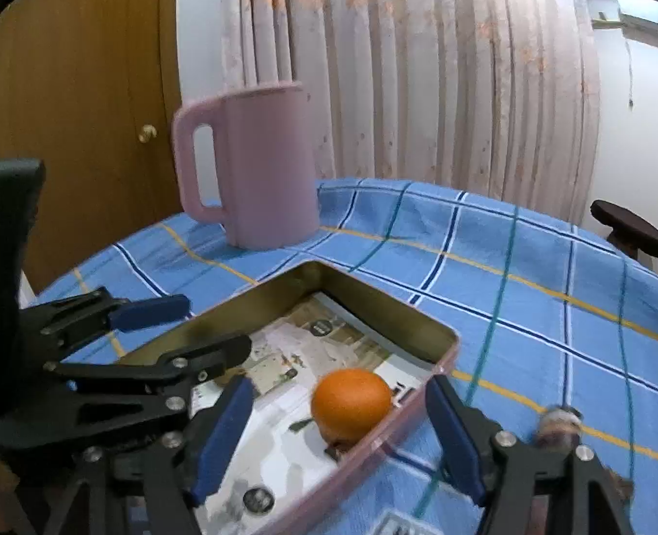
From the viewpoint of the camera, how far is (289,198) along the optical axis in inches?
14.68

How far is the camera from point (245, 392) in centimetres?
10.3

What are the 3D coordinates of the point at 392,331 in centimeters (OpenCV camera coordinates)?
(4.8, 4.8, 22.1)

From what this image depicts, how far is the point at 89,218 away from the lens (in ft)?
2.518

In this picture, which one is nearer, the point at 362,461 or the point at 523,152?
the point at 362,461

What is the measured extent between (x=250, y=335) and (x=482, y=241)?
0.278m

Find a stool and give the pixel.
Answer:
(627, 229)

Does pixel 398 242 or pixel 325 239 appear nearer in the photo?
pixel 398 242

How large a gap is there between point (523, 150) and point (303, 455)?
1763 millimetres

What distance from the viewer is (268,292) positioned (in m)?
0.240

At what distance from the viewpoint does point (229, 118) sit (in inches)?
12.21

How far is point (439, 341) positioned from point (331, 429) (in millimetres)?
92

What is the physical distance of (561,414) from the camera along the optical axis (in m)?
0.121

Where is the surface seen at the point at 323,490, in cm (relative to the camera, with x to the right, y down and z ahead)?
(-0.3, 9.2, 9.9)

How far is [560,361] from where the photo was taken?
0.185 metres

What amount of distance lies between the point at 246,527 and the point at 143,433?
93mm

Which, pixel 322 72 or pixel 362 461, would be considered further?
pixel 322 72

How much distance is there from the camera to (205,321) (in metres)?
0.205
